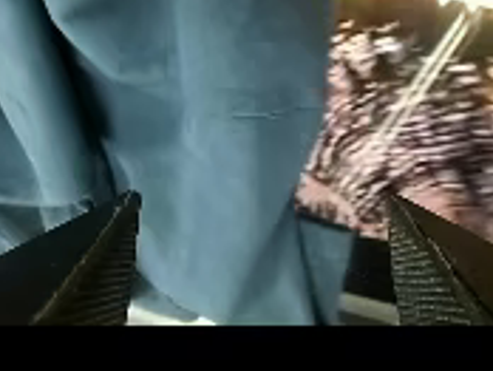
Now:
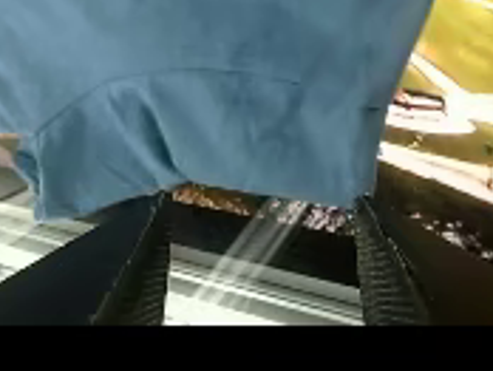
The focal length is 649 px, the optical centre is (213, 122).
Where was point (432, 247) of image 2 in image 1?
on the gripper
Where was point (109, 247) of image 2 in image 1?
on the gripper
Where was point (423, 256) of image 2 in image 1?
on the gripper
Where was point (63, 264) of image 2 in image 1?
on the gripper
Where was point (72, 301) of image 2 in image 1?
on the gripper
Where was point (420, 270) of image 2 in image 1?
on the gripper
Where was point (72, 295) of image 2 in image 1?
on the gripper
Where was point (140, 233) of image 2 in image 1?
on the gripper
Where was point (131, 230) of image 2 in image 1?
on the gripper
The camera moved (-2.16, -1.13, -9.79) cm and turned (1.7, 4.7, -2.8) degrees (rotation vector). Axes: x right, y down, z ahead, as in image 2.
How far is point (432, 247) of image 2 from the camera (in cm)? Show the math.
Same point in image 1: it moves with the camera, so can't triangulate
Depth by eye: about 13.7 cm
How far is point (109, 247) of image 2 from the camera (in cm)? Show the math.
Same point in image 1: it moves with the camera, so can't triangulate
Depth by eye: about 13.5 cm
